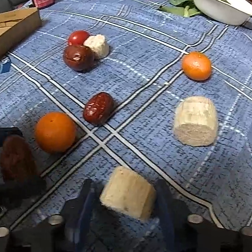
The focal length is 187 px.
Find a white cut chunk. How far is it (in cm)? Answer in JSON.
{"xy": [128, 196], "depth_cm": 9.9}
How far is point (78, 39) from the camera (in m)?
0.206
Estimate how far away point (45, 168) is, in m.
0.140
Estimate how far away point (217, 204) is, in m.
0.117
